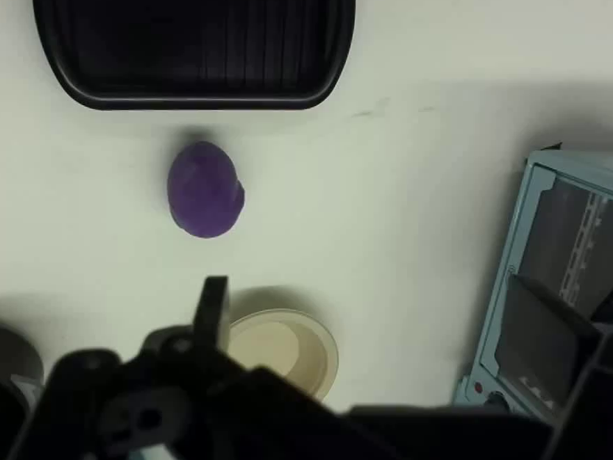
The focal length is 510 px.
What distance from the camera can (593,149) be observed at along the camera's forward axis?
618 mm

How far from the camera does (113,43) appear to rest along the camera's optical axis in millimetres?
408

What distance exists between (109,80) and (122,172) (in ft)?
0.273

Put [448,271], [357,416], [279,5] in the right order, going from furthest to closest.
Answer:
[448,271] > [279,5] > [357,416]

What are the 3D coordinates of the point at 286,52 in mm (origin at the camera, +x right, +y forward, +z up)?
(-18, 454, 158)

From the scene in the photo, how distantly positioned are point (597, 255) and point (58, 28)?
0.506 m

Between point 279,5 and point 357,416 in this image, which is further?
point 279,5

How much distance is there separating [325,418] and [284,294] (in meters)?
0.479

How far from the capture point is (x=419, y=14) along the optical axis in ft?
1.606

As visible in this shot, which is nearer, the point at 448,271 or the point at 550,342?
the point at 550,342

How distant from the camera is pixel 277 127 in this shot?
48.8cm

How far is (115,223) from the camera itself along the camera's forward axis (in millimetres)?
474

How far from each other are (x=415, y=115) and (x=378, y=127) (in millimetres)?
41

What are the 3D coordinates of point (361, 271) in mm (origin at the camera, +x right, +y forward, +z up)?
(61, 582, -46)

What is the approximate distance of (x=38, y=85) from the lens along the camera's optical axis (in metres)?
0.408

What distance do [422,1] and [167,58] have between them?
0.794 feet

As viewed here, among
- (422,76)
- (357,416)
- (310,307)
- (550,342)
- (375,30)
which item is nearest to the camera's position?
(357,416)

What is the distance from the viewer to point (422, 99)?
0.525 m

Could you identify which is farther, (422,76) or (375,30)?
(422,76)

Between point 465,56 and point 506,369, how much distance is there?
1.157ft

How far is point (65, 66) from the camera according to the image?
395 millimetres

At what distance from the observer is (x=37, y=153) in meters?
0.428

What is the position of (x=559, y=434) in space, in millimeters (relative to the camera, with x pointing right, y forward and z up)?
(38, 82, -31)
